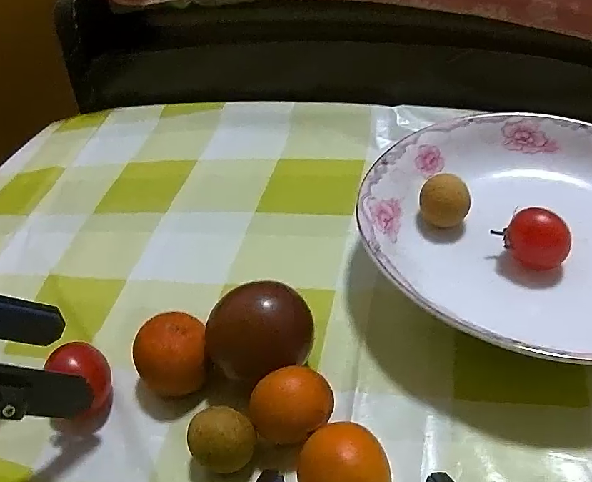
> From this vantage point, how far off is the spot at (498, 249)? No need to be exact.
9 inches
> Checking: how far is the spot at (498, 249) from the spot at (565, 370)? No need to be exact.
3 inches
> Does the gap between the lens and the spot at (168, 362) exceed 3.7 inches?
Yes
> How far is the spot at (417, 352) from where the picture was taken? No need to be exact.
8 inches
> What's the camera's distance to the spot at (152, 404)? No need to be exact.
8 inches
